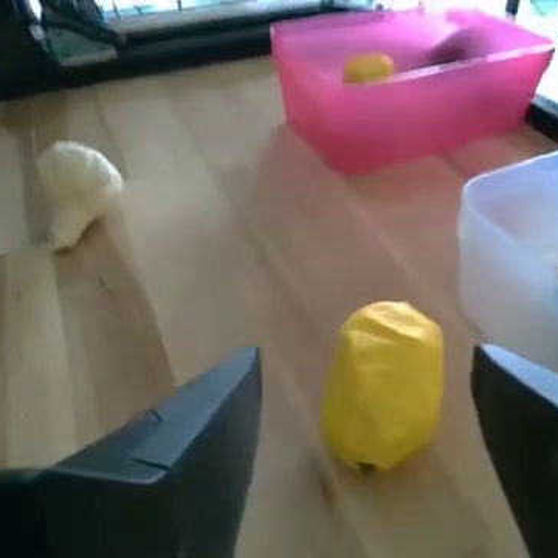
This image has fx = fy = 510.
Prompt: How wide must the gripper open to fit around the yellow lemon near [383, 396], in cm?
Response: About 4.3 cm

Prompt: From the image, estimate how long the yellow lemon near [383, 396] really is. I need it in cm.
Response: About 6.5 cm

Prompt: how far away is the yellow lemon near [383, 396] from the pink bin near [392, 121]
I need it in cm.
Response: About 21.3 cm

